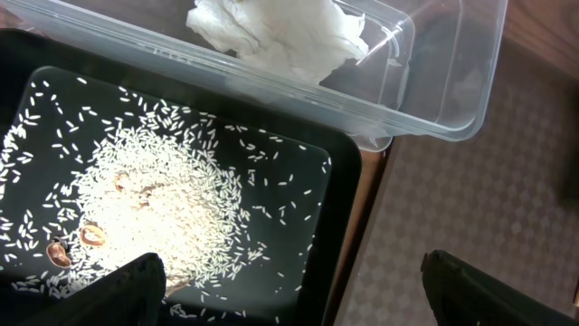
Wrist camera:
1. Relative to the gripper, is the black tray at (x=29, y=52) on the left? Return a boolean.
True
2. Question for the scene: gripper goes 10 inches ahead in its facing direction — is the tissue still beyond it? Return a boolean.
False
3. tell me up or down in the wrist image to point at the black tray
Up.
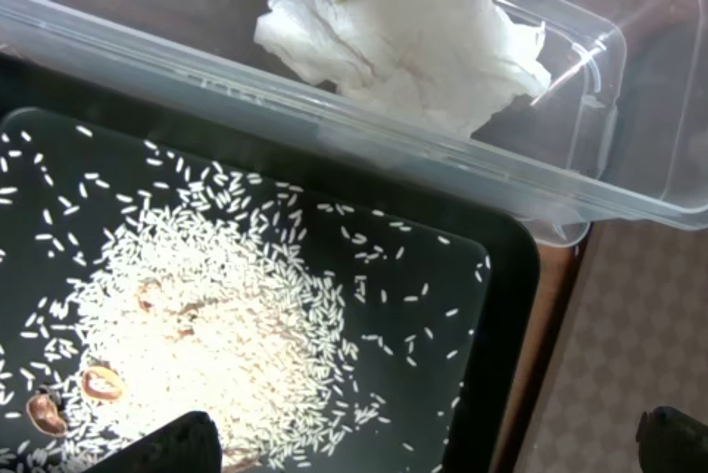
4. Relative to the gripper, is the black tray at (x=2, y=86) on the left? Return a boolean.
True
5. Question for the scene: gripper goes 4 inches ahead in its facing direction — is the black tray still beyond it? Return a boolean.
True
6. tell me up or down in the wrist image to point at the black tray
Up.
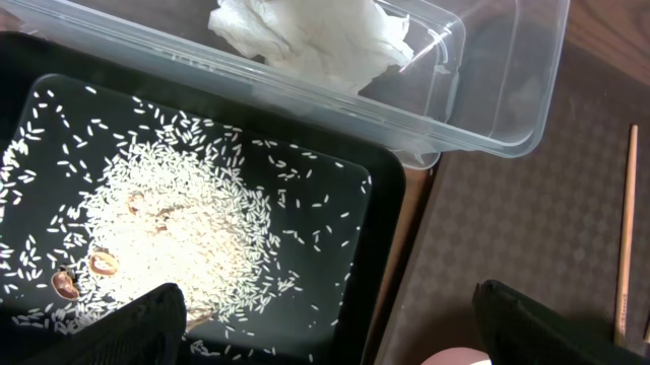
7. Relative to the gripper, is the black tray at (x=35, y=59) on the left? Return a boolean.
True
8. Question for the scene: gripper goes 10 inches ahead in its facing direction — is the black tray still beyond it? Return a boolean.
False
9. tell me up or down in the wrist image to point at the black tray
Up.
